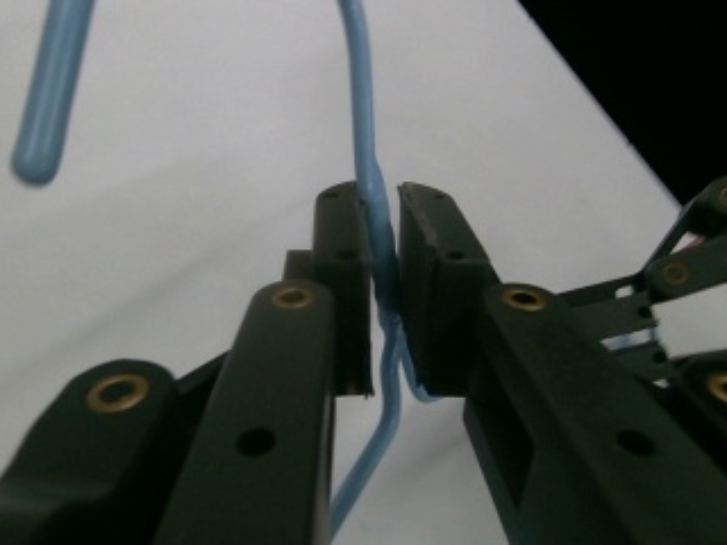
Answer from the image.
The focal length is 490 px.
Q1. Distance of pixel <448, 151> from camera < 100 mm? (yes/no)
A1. no

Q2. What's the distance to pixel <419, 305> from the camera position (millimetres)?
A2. 89

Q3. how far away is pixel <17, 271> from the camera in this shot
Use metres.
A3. 0.126

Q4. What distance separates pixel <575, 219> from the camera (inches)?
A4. 11.4

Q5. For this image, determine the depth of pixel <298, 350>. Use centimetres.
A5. 6.5

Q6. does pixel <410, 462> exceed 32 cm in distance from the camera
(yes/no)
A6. no

